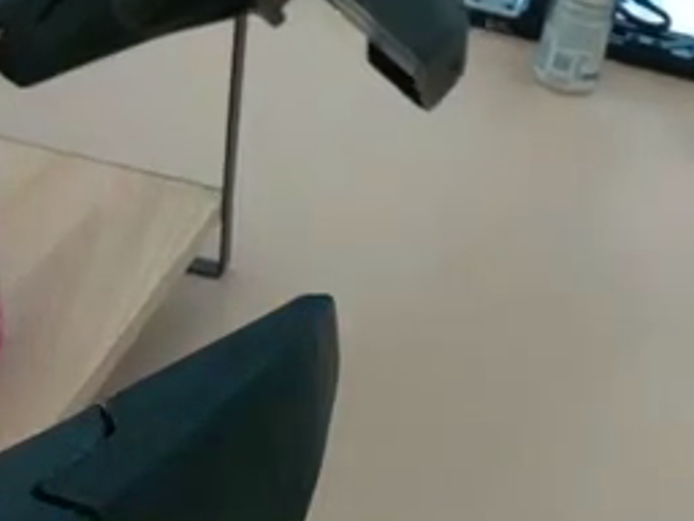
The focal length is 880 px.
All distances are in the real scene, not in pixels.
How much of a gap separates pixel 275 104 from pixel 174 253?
24.9 centimetres

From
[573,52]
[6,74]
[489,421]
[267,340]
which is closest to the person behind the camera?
[267,340]

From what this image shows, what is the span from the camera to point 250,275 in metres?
0.462

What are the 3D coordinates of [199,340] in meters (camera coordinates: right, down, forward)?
(-0.063, 0.035, 0.419)

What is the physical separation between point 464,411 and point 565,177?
246 millimetres

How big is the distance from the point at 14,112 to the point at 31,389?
287 millimetres

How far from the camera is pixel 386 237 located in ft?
1.655

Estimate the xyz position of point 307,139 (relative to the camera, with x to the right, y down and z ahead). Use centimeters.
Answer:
(-2.3, -7.9, 58.5)

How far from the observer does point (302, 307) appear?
0.105 metres

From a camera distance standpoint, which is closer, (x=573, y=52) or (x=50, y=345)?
(x=50, y=345)

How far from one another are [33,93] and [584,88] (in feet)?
1.349

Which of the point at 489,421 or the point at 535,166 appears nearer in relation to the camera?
the point at 489,421

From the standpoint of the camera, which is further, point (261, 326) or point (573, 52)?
point (573, 52)

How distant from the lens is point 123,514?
0.068 m

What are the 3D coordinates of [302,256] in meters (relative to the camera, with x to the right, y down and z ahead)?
(-0.021, -0.003, 0.480)

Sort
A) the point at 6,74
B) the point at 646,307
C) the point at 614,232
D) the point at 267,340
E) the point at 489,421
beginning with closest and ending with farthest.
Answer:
1. the point at 267,340
2. the point at 6,74
3. the point at 489,421
4. the point at 646,307
5. the point at 614,232

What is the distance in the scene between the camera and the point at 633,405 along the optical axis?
0.412 metres

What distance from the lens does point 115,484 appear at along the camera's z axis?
68 millimetres

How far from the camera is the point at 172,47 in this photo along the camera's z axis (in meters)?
0.664

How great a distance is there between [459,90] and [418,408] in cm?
34.7

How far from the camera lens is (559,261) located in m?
0.505

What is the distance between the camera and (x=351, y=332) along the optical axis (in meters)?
0.435

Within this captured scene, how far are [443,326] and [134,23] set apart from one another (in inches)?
9.09
